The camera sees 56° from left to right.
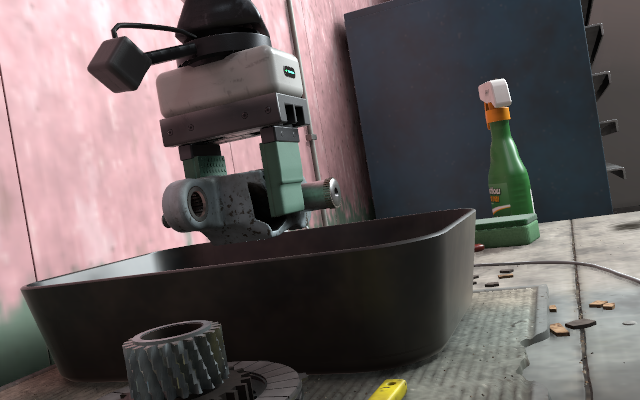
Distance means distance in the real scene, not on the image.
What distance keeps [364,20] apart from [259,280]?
3.437 feet

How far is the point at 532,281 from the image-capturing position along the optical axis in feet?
1.697

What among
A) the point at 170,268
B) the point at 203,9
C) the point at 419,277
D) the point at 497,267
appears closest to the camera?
the point at 419,277

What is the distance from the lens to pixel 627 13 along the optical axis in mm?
1817

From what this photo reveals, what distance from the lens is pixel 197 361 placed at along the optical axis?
0.797 ft

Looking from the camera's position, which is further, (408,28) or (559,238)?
(408,28)

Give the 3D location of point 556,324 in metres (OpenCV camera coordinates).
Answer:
(0.145, 0.076, 0.369)

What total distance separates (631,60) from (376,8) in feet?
3.249

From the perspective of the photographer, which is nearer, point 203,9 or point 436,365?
point 436,365

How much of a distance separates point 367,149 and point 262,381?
3.447 feet

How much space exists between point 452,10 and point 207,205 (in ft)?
3.139

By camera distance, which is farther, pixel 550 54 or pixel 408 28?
pixel 408 28

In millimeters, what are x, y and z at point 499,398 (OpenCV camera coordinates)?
(79, 88, 267)

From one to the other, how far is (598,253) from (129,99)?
50.5 centimetres

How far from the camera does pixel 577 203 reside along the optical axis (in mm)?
1153

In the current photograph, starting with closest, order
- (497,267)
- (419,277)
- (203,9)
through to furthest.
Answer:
(419,277)
(203,9)
(497,267)

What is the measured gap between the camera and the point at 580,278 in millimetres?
498

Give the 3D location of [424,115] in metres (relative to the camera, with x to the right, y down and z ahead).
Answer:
(0.216, -0.175, 1.249)

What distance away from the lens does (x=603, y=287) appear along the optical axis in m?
0.454

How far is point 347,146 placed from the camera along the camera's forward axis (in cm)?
126.4

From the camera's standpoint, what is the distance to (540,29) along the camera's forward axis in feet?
3.784

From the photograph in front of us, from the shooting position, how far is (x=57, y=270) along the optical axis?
1.707ft

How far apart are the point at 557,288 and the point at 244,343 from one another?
0.265 meters
